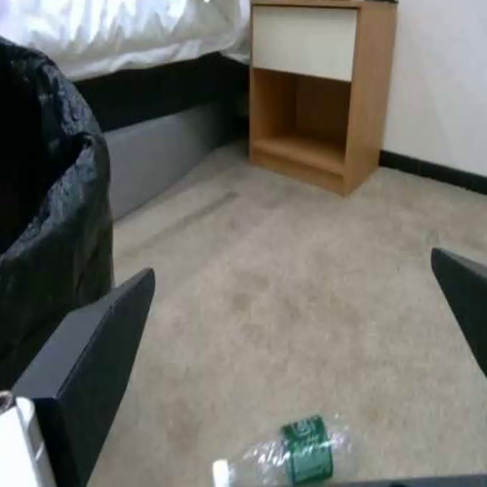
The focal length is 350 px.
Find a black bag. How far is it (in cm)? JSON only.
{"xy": [2, 182], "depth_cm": 36.1}
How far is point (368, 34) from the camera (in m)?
1.011
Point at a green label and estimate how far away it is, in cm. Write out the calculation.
Pixel: (305, 436)
Edge pixels: (288, 454), (330, 446)
Size in pixels = sqrt((330 - 288)^2 + (454 - 446)^2) = 43 px
Physical size: about 5.2 cm
Depth = focal length * physical size / size in pixels = 350 * 5.2 / 43 = 42.3 cm
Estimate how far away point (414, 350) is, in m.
0.628
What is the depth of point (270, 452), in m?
0.434
